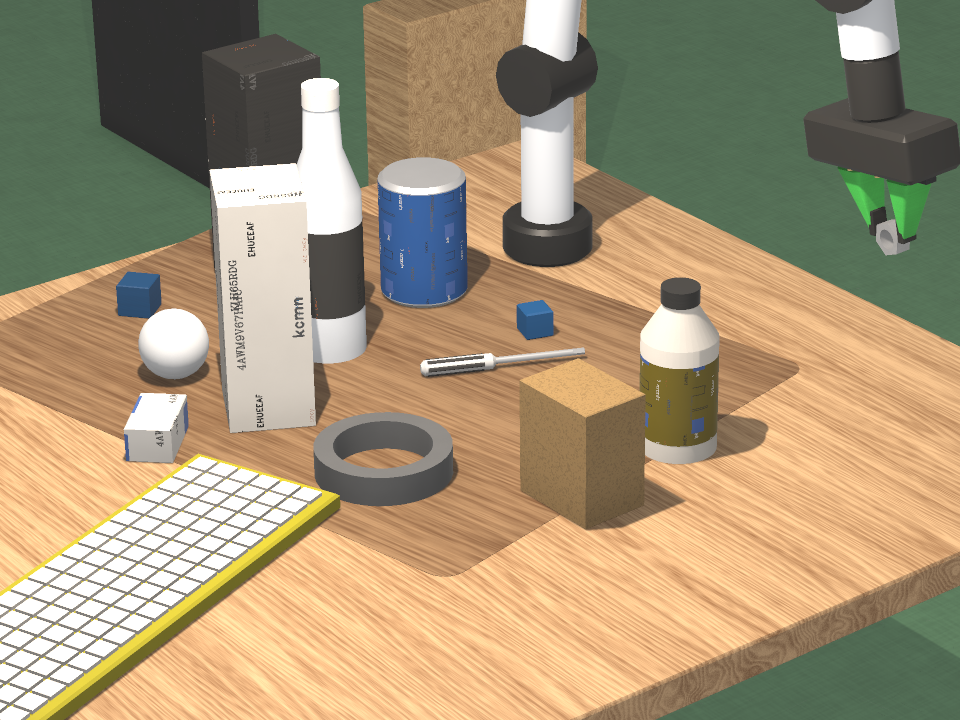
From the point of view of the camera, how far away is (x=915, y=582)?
7.096 feet

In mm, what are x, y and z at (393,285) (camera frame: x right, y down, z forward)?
(-73, -63, 2556)

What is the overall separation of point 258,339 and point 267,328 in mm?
11

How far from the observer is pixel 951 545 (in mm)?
2192

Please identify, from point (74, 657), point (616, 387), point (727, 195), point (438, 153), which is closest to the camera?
point (74, 657)

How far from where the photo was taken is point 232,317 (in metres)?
2.317

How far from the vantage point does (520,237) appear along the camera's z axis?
103.25 inches

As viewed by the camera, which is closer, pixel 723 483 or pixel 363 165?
pixel 723 483

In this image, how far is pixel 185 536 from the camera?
2.184m

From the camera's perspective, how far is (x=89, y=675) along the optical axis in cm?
202.5

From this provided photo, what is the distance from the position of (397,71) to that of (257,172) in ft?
6.108

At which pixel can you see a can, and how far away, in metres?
(422, 232), 2.524 metres

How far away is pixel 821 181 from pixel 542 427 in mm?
2427

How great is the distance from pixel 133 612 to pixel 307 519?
0.175m

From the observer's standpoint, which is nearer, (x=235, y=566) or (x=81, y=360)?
(x=235, y=566)

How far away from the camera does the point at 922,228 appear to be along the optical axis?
442.4 cm

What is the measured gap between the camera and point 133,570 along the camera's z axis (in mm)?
2142

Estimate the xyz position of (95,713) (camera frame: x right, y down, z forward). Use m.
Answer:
(-0.255, 0.235, 2.009)
